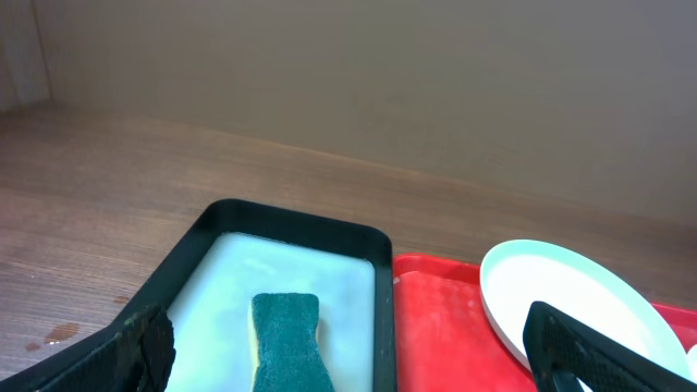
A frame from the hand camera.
How far do you reckon the spot at x=496, y=145 is from the spot at x=239, y=133 in inches?
Answer:
About 17.4 inches
How far do you reckon the spot at x=340, y=143 is from the spot at x=356, y=155 in inches?
Answer:
About 1.4 inches
How far do you reckon the spot at x=63, y=341 is from the spot at x=114, y=191 in inches?
Answer:
About 8.3 inches
Which sits closer to the camera, the spot at x=63, y=341 or the spot at x=340, y=143, in this frame?
Answer:
The spot at x=63, y=341
